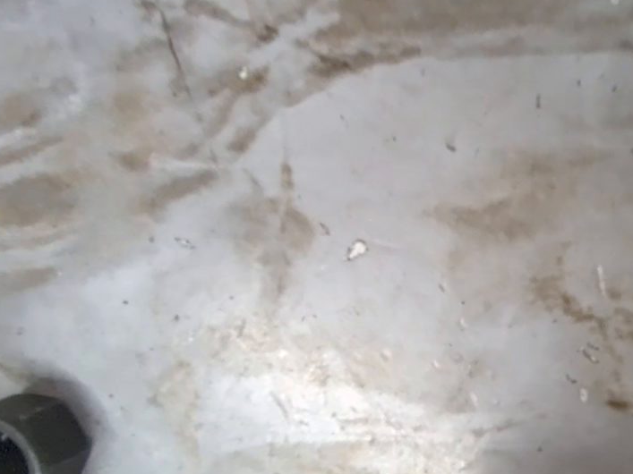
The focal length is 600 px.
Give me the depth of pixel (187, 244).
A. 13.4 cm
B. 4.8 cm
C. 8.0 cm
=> A.
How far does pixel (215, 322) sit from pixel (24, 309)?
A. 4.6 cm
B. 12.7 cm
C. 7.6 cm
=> A.
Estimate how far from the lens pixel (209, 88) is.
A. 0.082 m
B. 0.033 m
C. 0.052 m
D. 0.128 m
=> D.
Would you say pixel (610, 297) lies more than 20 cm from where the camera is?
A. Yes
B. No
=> B.
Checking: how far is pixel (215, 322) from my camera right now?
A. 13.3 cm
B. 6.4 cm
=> A.
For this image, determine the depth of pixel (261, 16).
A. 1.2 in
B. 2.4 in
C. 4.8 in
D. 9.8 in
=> C.
